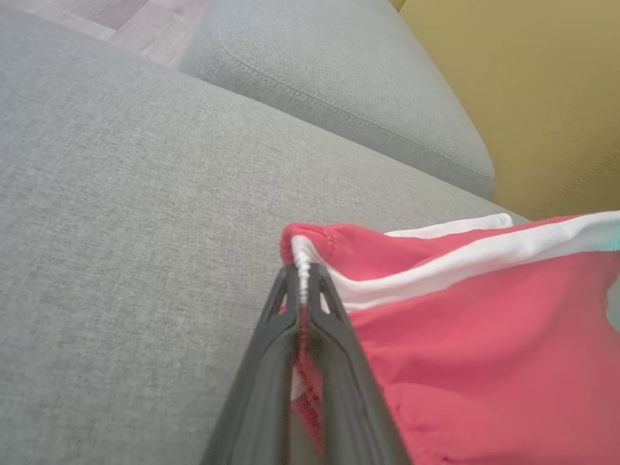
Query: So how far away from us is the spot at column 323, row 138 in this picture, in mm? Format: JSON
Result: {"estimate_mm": 292}
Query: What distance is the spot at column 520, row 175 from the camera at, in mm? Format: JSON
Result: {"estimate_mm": 602}
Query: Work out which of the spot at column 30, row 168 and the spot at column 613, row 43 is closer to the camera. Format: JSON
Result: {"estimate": "spot at column 30, row 168"}
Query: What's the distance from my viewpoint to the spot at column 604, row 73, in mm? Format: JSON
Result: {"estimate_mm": 515}
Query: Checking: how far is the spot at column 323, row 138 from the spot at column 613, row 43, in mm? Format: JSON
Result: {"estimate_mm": 591}
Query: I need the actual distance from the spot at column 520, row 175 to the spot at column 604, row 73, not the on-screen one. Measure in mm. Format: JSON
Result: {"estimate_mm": 199}
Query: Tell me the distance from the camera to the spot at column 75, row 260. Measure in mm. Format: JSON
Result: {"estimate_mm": 123}
